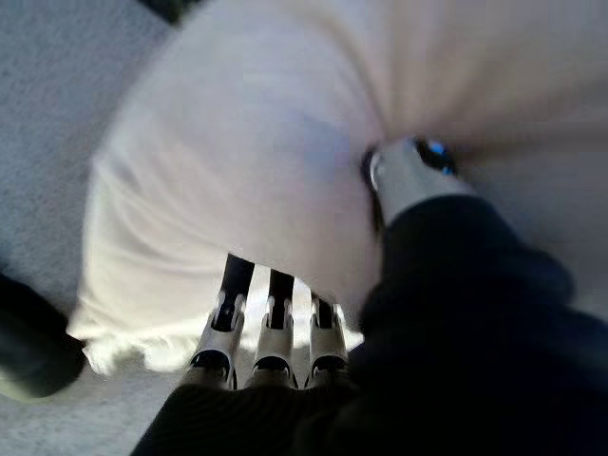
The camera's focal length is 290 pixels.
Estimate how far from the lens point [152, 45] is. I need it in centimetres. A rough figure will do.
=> 38 centimetres
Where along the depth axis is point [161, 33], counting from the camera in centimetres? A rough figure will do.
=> 39 centimetres
